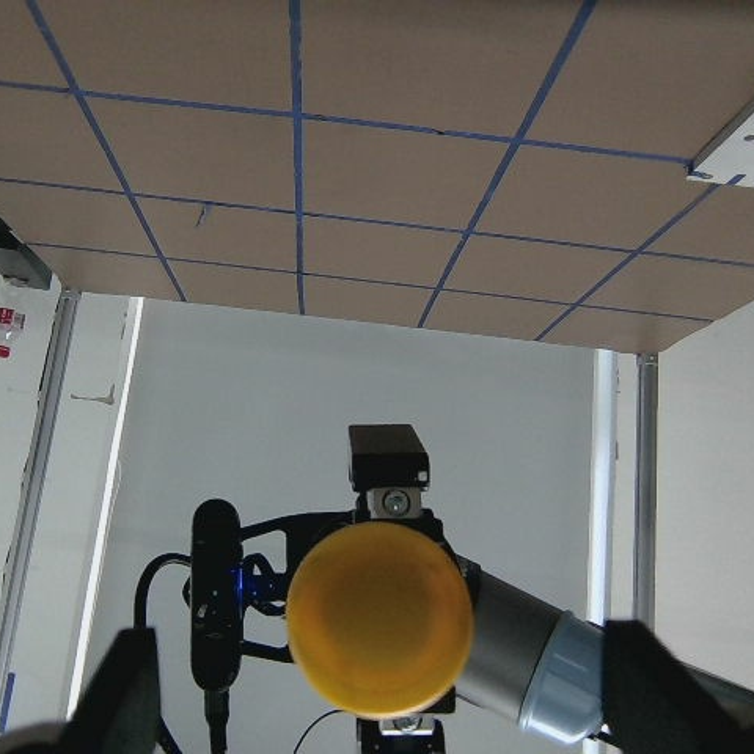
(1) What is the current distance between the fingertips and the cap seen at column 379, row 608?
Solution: 1.2 centimeters, roughly.
